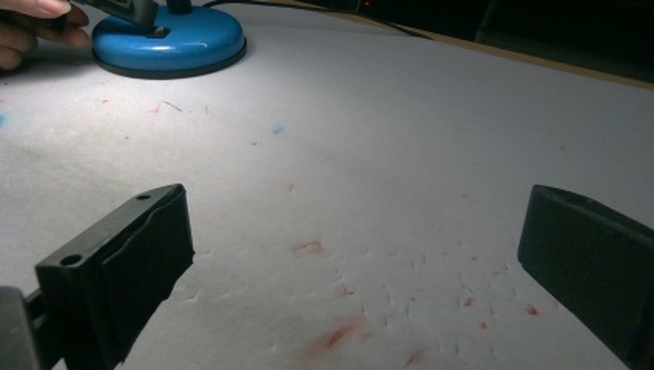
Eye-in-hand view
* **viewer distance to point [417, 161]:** 8.6 inches
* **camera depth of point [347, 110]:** 10.4 inches
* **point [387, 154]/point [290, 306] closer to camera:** point [290, 306]
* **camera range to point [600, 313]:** 2.7 inches
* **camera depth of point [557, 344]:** 5.2 inches
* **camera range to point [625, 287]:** 2.5 inches
